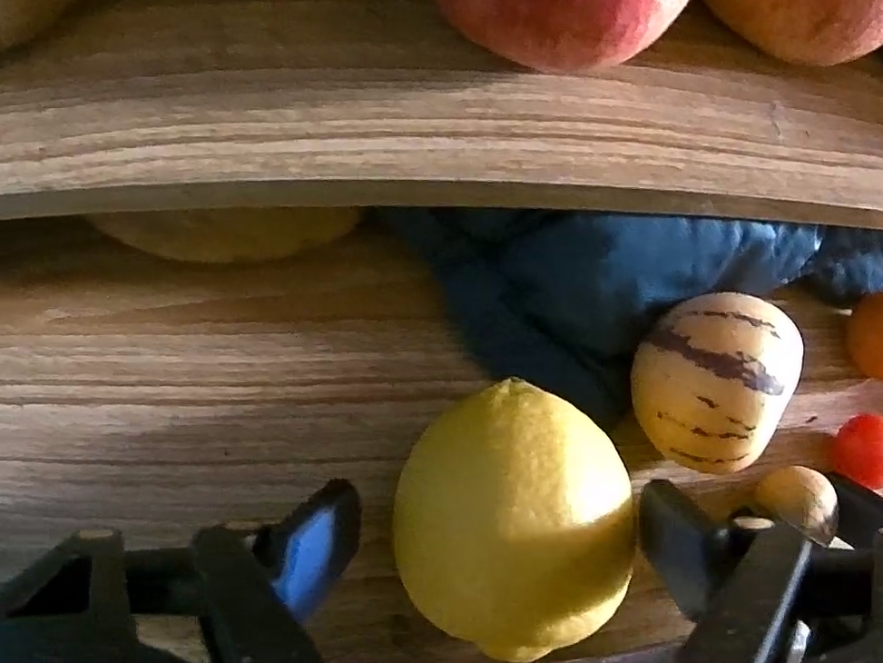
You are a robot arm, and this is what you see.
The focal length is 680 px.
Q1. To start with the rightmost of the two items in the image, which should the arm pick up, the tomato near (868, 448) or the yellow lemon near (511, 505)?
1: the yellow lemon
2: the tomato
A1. 2

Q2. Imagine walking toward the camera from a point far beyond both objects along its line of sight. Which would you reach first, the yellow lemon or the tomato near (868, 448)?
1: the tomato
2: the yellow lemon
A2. 1

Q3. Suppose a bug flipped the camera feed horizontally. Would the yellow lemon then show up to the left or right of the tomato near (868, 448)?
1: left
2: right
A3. 2

